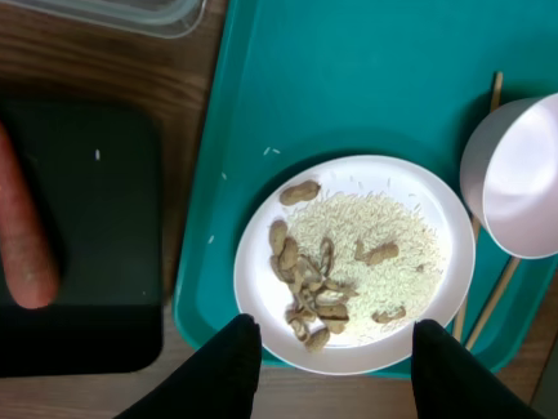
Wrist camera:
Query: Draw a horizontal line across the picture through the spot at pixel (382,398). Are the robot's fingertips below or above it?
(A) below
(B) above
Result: B
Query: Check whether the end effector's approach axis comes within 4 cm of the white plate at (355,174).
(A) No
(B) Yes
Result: A
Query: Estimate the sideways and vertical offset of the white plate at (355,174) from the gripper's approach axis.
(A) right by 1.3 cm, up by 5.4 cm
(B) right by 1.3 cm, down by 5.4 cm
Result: B
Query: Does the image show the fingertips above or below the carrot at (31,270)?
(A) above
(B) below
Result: B
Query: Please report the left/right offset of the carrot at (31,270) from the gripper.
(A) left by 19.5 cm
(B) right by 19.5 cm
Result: A
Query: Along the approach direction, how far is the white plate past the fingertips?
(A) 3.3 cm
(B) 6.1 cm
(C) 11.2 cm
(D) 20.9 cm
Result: D
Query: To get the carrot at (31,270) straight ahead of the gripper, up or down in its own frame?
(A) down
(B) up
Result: A
